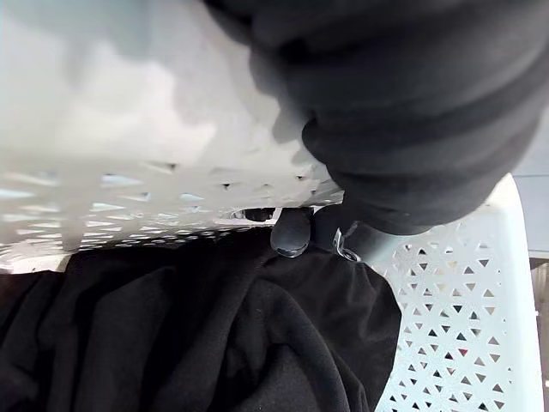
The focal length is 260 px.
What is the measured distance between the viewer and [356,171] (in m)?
0.062

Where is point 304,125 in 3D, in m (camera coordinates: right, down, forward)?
(0.006, -0.021, 0.061)

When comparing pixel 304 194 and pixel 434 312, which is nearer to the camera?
pixel 304 194

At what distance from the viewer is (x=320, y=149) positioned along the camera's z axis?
0.062 meters

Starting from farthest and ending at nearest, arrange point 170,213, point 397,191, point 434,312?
point 434,312 → point 170,213 → point 397,191

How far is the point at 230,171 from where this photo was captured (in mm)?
67

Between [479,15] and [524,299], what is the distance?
0.642 feet

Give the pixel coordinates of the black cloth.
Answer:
[214,334]

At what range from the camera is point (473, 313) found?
0.588 feet

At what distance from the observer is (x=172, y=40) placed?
0.122 ft

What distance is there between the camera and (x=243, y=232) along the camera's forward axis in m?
0.139

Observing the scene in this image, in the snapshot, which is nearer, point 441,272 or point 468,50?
point 468,50

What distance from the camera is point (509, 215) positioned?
0.160 metres

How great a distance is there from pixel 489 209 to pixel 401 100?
165 millimetres

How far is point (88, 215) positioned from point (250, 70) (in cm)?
6.8

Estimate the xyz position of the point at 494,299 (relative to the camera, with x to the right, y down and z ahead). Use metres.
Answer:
(0.139, 0.056, 0.170)

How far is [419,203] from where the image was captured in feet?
0.212

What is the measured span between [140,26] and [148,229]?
9.8 cm
